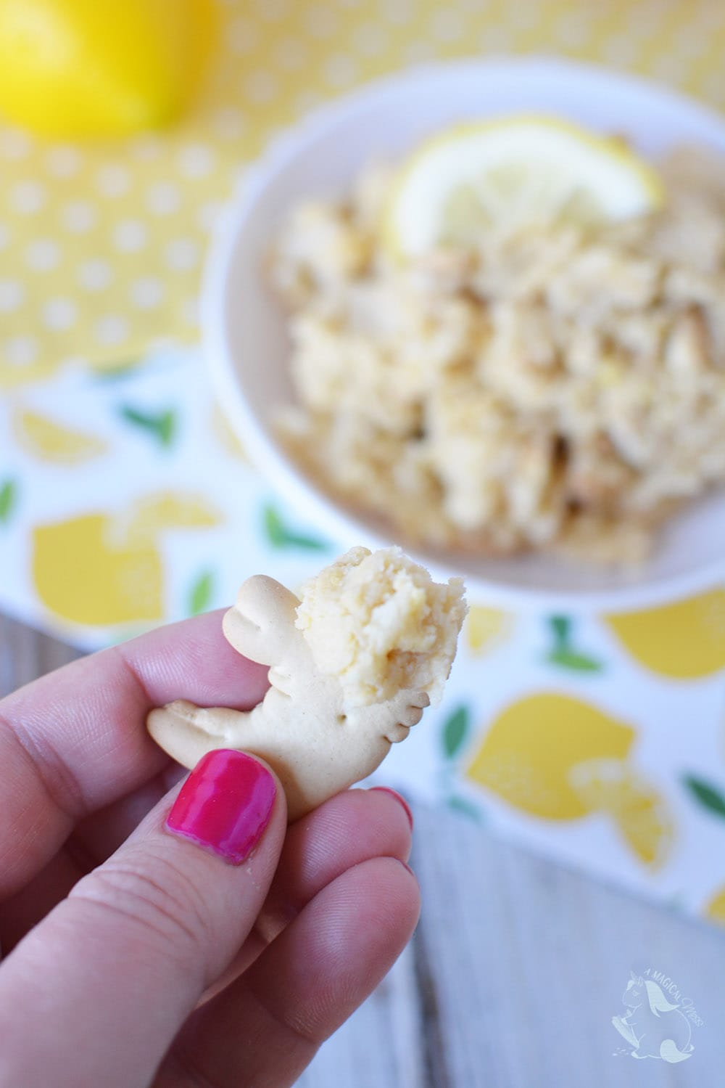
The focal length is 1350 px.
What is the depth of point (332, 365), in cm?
29.5
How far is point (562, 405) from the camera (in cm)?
28.3
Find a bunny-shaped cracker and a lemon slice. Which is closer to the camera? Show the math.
Bunny-shaped cracker: at (291, 705), depth ≈ 19.9 cm
Lemon slice: at (513, 182), depth ≈ 28.9 cm
Depths: 19.9 < 28.9
Closer: bunny-shaped cracker
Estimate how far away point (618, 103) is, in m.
0.33
